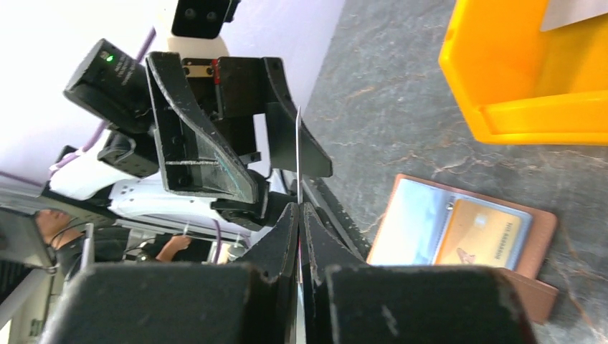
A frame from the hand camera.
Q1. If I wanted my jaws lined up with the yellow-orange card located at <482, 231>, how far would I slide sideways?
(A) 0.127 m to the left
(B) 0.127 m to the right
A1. B

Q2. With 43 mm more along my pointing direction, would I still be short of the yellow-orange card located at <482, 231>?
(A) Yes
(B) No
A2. B

